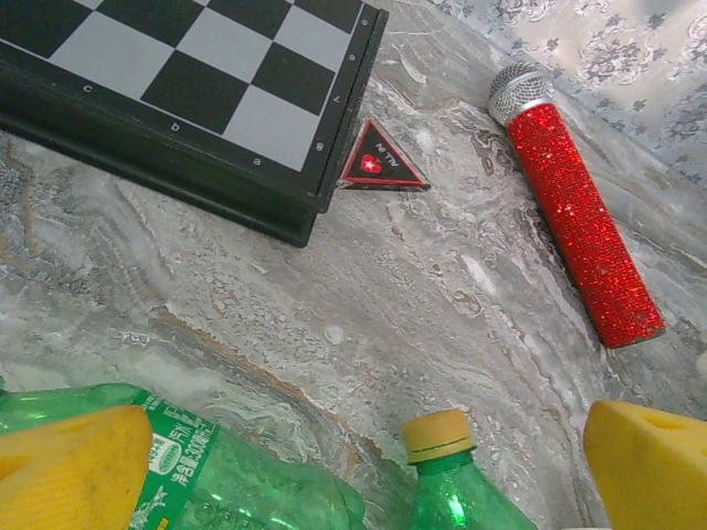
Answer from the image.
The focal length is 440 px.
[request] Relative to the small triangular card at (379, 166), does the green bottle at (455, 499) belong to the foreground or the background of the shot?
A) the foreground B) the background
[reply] A) the foreground
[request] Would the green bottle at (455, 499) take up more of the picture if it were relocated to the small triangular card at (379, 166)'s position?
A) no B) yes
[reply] A) no
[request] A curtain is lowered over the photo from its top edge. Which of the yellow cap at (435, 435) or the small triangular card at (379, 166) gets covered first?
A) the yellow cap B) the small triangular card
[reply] B) the small triangular card
